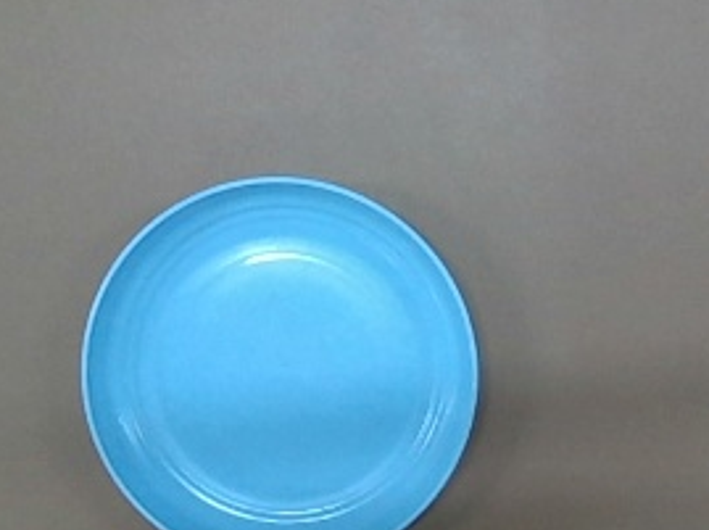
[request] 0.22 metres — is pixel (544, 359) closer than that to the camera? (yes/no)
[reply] No
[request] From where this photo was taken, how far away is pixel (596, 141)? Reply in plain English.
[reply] The camera depth at pixel (596, 141) is 0.518 metres.
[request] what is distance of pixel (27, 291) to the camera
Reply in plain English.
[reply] The camera is separated from pixel (27, 291) by 0.544 metres.
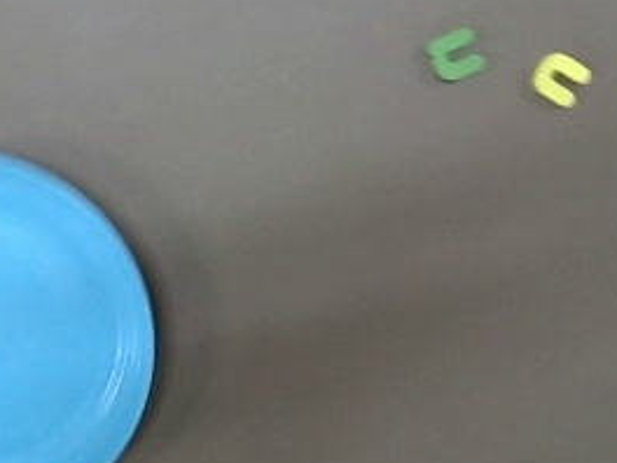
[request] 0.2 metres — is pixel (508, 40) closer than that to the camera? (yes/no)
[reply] No
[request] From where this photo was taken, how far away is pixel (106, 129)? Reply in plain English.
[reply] The camera depth at pixel (106, 129) is 0.463 metres.
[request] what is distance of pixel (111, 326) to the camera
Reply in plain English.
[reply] The camera is separated from pixel (111, 326) by 0.470 metres.
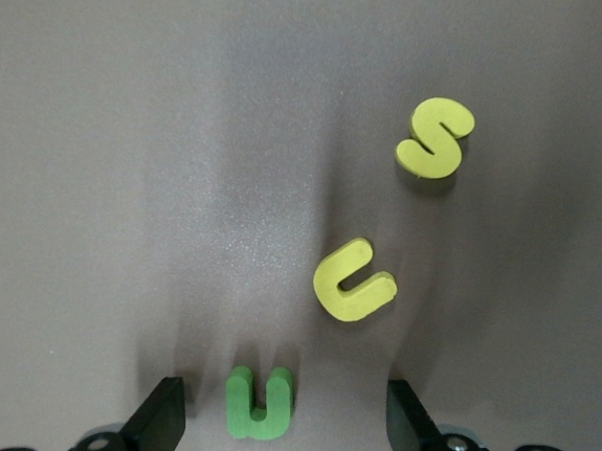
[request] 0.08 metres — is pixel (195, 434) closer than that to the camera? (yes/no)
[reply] No
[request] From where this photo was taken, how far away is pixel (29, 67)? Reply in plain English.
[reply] The camera depth at pixel (29, 67) is 0.147 metres.
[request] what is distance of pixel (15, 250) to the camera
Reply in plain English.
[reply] The camera is separated from pixel (15, 250) by 0.154 metres.
